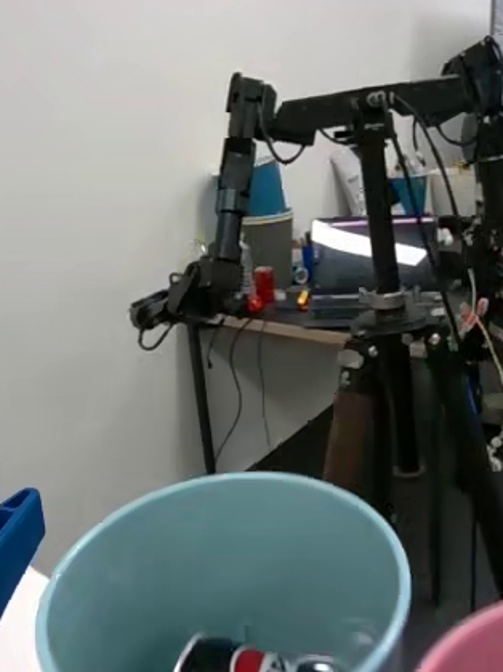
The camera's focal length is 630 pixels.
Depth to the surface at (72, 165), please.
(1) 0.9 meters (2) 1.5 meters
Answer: 2
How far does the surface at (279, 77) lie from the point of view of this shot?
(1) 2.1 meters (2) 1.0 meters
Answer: 1
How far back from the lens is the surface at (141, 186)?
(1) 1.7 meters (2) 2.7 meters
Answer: 1
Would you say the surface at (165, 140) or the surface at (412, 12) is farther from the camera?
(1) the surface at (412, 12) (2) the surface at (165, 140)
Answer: 1
